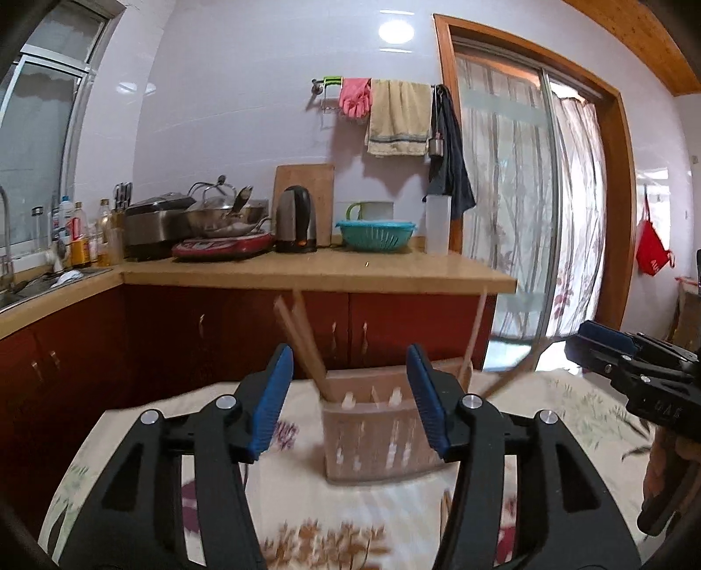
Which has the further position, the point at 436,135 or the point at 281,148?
the point at 281,148

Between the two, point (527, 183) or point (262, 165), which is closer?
point (262, 165)

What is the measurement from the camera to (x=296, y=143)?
1.056 m

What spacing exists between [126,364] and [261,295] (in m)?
0.556

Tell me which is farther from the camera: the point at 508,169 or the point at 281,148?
the point at 508,169

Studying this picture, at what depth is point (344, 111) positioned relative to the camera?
89.8cm

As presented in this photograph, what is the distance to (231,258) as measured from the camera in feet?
2.478

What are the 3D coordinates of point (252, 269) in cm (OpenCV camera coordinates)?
(-24.1, -3.4, 63.9)

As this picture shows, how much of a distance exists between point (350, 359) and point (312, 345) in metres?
0.443

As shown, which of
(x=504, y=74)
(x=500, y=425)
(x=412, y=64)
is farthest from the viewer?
(x=504, y=74)

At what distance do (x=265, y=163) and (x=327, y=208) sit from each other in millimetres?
366

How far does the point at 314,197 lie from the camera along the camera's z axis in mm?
1060

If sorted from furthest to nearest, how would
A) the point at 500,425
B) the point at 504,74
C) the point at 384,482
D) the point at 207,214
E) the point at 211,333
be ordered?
1. the point at 504,74
2. the point at 207,214
3. the point at 211,333
4. the point at 384,482
5. the point at 500,425

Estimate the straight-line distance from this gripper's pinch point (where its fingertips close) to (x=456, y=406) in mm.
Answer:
65

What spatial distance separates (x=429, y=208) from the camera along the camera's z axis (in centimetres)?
89.2

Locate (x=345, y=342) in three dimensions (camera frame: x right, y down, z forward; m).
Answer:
(-0.012, 0.144, 0.648)

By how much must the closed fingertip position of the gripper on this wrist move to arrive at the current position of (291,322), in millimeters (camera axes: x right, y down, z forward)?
(-50, -2, 96)

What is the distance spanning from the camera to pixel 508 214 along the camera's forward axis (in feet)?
4.118

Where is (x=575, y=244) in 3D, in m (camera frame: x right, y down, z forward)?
(1.388, -0.236, 1.217)

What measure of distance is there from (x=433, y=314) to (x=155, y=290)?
2.501ft

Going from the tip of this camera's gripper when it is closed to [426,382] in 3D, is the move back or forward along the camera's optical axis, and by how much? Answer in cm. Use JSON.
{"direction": "back", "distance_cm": 4.0}

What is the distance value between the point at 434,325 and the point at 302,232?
51.1 cm

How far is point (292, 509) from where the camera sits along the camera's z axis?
228mm

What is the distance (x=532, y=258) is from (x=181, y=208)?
1749 mm

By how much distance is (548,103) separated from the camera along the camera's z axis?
1.027 metres

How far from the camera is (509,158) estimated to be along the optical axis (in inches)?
46.97

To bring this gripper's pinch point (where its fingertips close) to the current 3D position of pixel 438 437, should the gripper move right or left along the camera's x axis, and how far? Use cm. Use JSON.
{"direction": "right", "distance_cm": 2.7}
